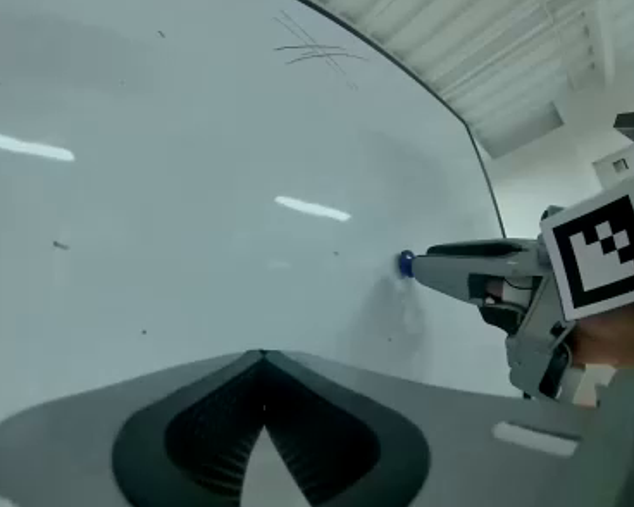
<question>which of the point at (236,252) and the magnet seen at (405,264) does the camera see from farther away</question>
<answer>That's the magnet seen at (405,264).</answer>
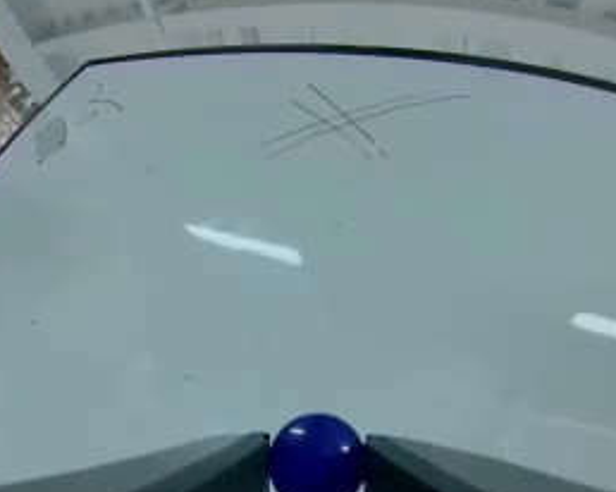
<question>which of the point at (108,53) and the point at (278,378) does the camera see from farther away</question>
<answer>That's the point at (108,53).</answer>
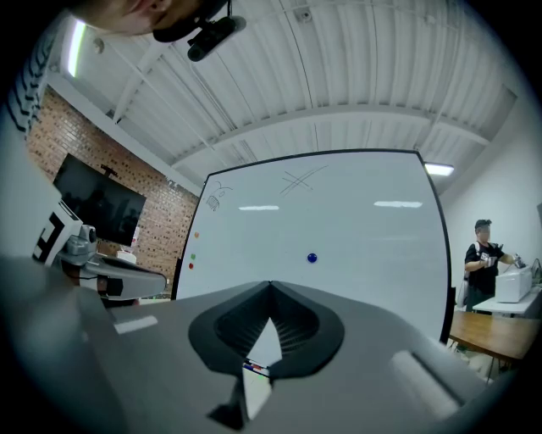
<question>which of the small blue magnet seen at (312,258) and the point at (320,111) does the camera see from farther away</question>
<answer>That's the point at (320,111).</answer>
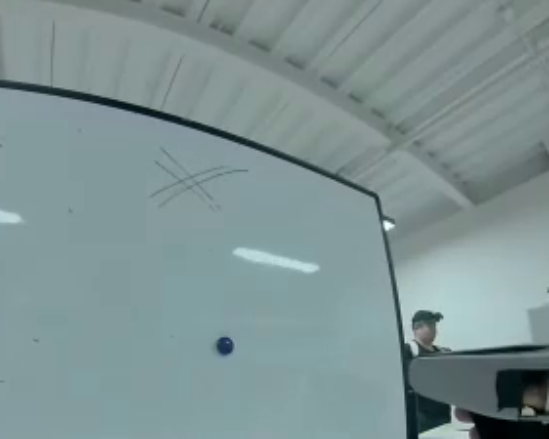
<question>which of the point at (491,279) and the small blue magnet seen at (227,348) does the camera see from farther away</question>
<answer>That's the point at (491,279).</answer>
